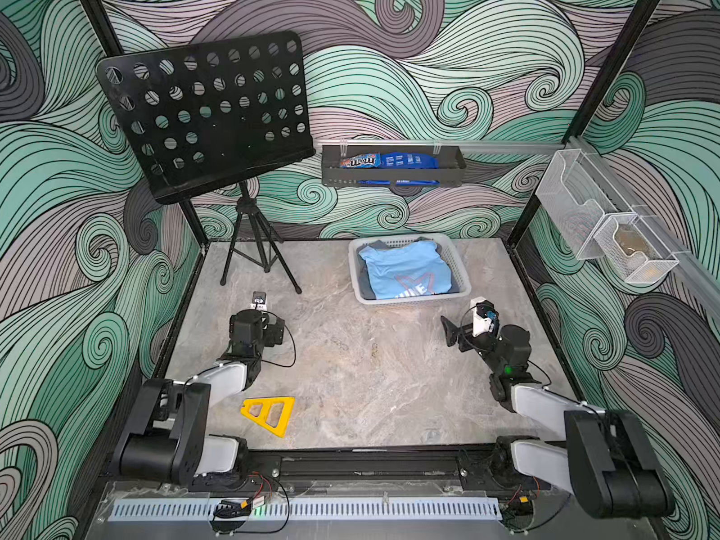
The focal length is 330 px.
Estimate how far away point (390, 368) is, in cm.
93.1
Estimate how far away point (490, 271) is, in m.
1.151
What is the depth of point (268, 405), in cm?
83.6
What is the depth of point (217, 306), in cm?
104.9
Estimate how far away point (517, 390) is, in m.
0.630
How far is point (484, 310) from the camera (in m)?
0.731
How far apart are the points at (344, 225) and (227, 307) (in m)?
0.503
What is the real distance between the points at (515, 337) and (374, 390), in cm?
38.7
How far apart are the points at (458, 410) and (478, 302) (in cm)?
30.1
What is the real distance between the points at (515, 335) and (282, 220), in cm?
86.5
